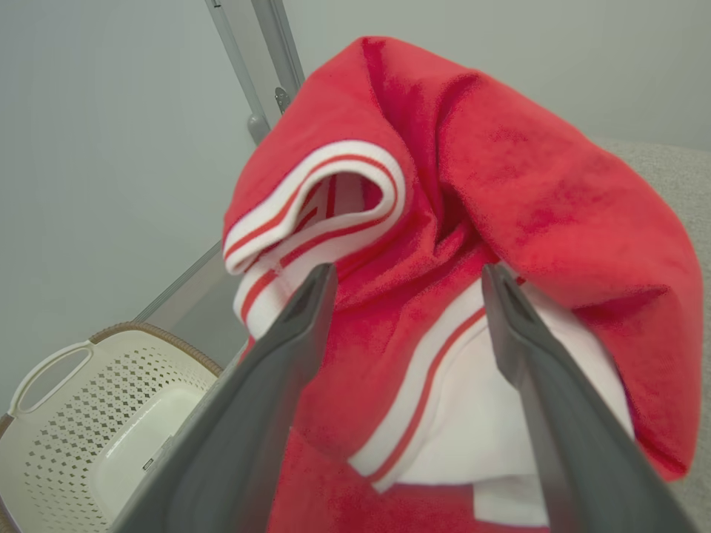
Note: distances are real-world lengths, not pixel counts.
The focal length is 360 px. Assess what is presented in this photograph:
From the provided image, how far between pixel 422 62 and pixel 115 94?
1.848 ft

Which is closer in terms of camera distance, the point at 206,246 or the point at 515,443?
the point at 515,443

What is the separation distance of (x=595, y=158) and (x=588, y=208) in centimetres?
1.8

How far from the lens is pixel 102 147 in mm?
537

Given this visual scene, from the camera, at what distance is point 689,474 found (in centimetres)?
11.9

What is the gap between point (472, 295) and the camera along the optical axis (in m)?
0.115

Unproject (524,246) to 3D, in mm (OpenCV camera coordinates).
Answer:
(54, -7, 109)

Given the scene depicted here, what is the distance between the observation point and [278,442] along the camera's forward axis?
7.2cm

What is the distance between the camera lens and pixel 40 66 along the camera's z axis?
452 mm

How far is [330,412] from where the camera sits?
98mm

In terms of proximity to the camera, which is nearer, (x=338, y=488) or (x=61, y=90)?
(x=338, y=488)

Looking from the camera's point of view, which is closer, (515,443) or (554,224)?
(515,443)

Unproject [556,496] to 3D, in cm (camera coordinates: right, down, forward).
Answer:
(3.4, 4.0, 5.8)

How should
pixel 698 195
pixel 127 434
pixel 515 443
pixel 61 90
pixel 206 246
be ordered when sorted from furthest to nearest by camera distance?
pixel 206 246 → pixel 127 434 → pixel 61 90 → pixel 698 195 → pixel 515 443

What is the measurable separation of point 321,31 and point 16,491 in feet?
2.579

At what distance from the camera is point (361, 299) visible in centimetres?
11.1

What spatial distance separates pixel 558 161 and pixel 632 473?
0.094m

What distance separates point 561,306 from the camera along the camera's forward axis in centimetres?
10.9

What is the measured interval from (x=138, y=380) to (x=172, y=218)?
26.9 centimetres

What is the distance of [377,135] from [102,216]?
1.979 ft

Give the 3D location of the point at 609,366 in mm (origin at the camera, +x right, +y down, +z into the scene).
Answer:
(77, 31, 101)

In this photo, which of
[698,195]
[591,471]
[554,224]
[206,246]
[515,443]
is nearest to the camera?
[591,471]

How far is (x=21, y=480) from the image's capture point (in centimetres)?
43.7
